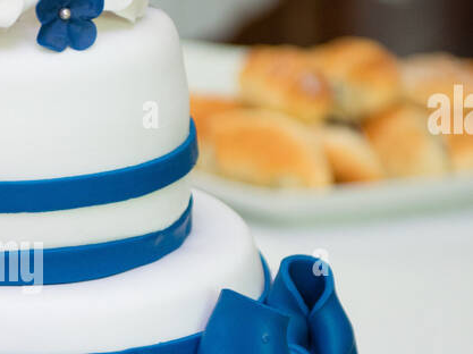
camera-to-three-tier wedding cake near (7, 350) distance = 1.21 m
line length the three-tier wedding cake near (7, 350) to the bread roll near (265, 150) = 0.52 m
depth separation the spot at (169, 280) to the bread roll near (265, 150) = 0.45 m
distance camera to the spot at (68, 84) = 1.20 m
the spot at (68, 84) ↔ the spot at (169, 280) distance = 0.10 m
